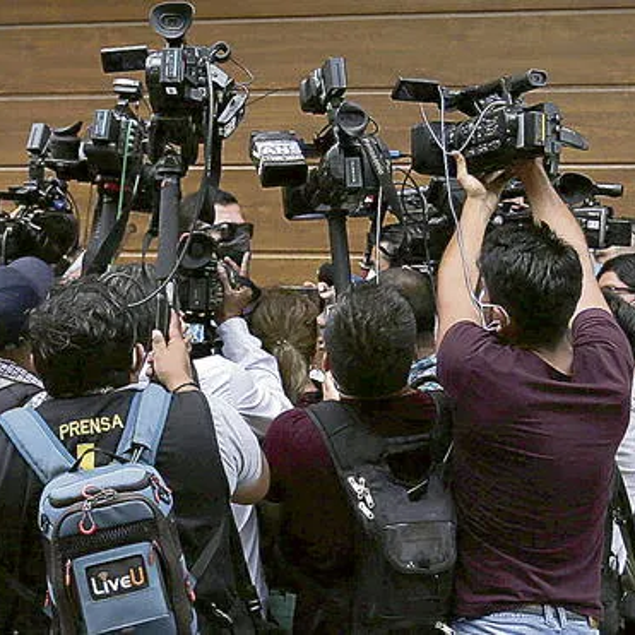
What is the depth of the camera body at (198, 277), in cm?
345.5
